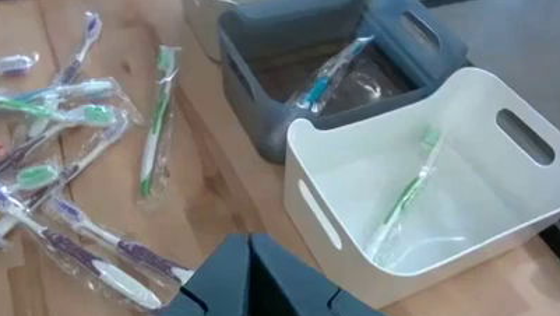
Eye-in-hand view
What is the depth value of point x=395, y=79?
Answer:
Roughly 50.0 cm
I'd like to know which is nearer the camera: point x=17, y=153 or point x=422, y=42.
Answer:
Point x=17, y=153
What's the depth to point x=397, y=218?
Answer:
Roughly 38.4 cm
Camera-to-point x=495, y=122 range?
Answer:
Roughly 40.9 cm
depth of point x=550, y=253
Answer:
Roughly 39.7 cm
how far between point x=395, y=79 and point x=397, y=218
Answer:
Roughly 17.7 cm
